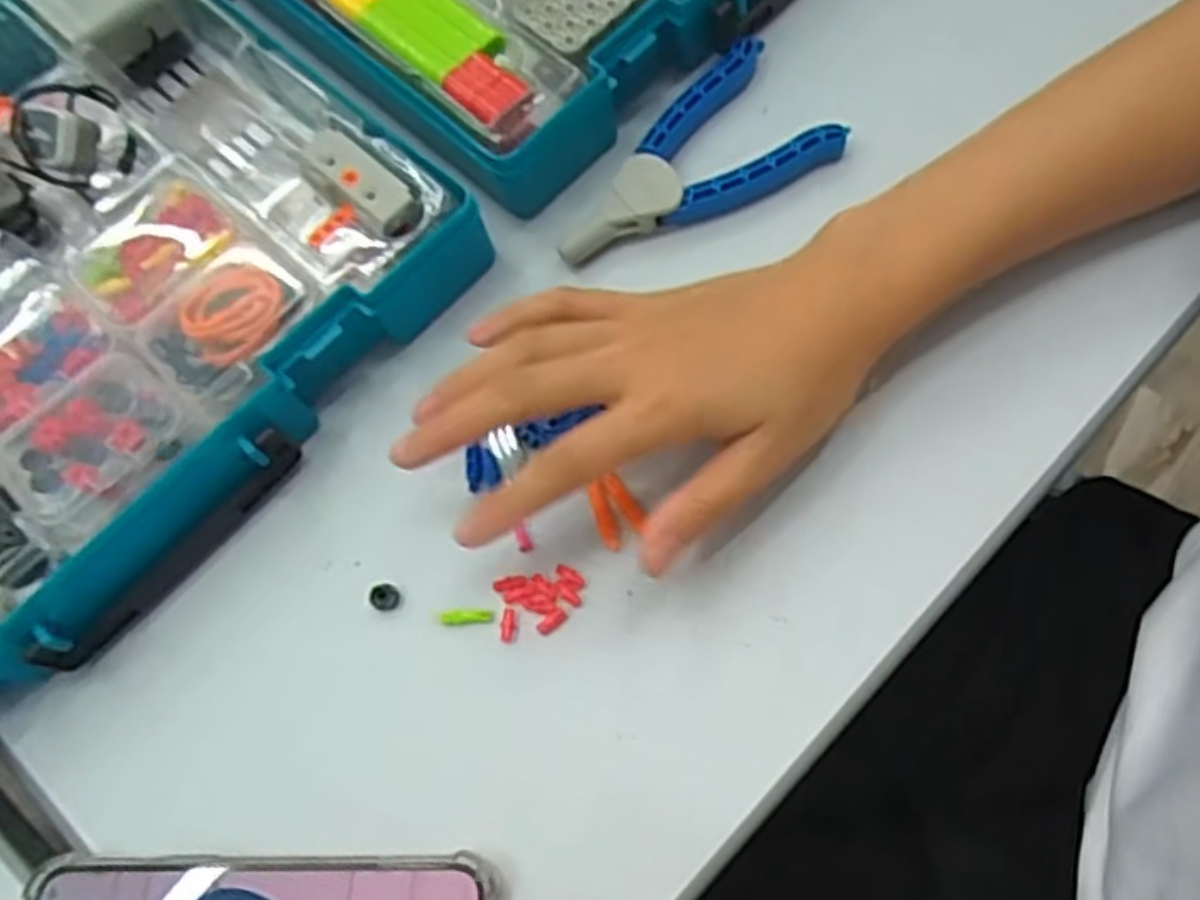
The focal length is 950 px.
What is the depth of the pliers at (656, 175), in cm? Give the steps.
Edge pixels: (569, 267), (844, 125)
Actual size across the view ≈ 13.4 cm
Size in pixels = √((844 − 569)² + (267 − 125)²) = 309 px
Distance from the camera = focal length × actual size ÷ size in pixels = 950 × 13.4 ÷ 309 = 41.2 cm
